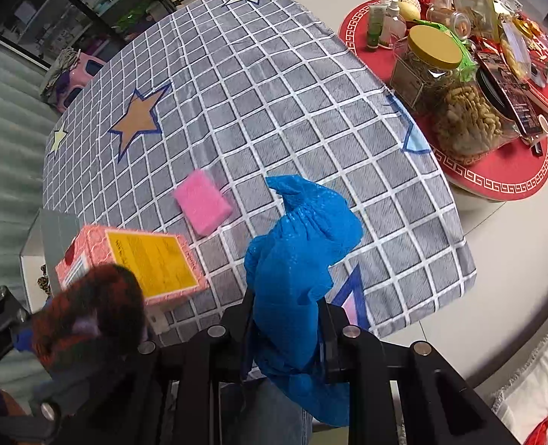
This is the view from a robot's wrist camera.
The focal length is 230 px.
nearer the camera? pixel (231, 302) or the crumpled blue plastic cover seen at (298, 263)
The crumpled blue plastic cover seen at (298, 263).
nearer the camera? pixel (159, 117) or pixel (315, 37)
Pixel (315, 37).
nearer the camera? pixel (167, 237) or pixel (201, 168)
Pixel (167, 237).
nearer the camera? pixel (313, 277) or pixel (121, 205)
Pixel (313, 277).
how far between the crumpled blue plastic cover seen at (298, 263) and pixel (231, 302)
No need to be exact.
Around 204 mm.
